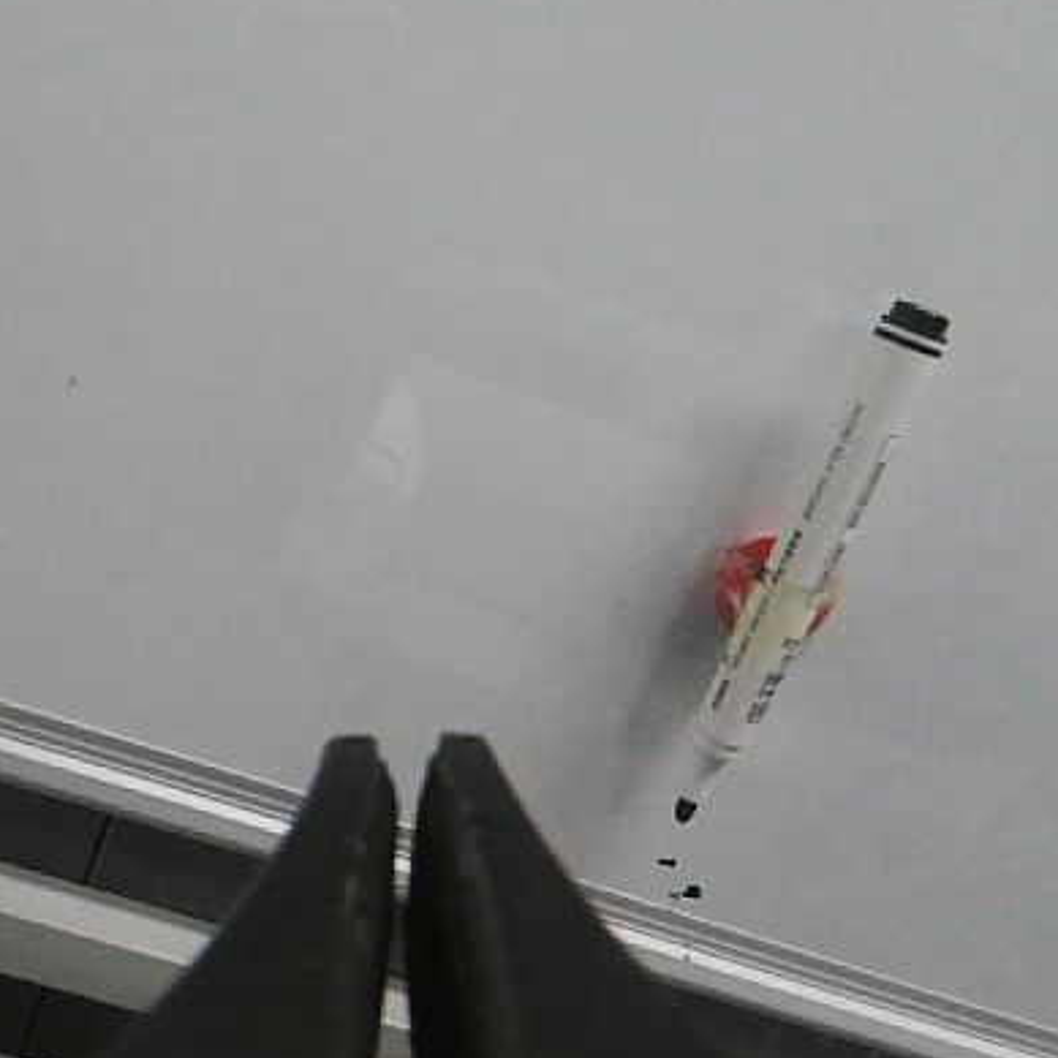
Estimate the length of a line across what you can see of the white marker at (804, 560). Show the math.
True size ≈ 13.4 cm
Edges: (683, 819), (924, 307)
Size in pixels = √((924 - 683)² + (819 - 307)²) = 566 px
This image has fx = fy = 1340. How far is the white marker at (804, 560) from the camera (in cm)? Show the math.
Distance from the camera = focal length × true size / size in pixels = 1340 × 13.4 / 566 = 31.7 cm
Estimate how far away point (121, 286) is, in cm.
30.4
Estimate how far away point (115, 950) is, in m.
0.35
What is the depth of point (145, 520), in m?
0.32
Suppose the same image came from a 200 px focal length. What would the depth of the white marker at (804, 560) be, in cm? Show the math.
Distance from the camera = focal length × true size / size in pixels = 200 × 13.4 / 566 = 4.7 cm
